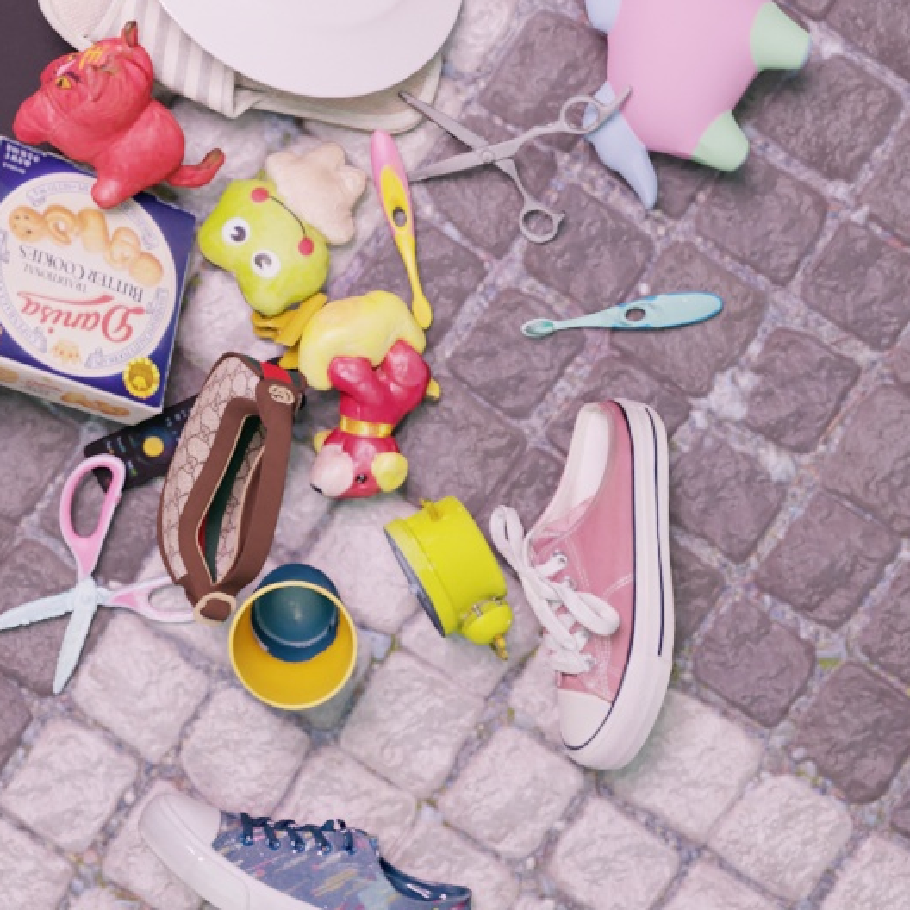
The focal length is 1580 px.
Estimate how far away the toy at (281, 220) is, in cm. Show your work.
Edges: (214, 265), (342, 148)
Physical size across the line of sight ≈ 11.5 cm
Size in the image = sqrt((342 - 214)^2 + (265 - 148)^2) = 173 px
Distance from the camera = focal length * physical size / size in the image = 1580 * 11.5 / 173 = 105.0 cm
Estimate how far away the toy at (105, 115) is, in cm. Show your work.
Edges: (96, 41), (195, 188)
Physical size across the line of sight ≈ 10.9 cm
Size in the image = sqrt((195 - 96)^2 + (188 - 41)^2) = 177 px
Distance from the camera = focal length * physical size / size in the image = 1580 * 10.9 / 177 = 97.3 cm
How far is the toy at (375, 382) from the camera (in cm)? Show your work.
Edges: (368, 291), (368, 496)
Physical size across the line of sight ≈ 13.4 cm
Size in the image = 496 - 291 = 205 px
Distance from the camera = focal length * physical size / size in the image = 1580 * 13.4 / 205 = 103.3 cm
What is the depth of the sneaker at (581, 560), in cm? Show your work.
Edges: (583, 405), (595, 769)
Physical size across the line of sight ≈ 23.5 cm
Size in the image = sqrt((595 - 583)^2 + (769 - 405)^2) = 364 px
Distance from the camera = focal length * physical size / size in the image = 1580 * 23.5 / 364 = 102.0 cm
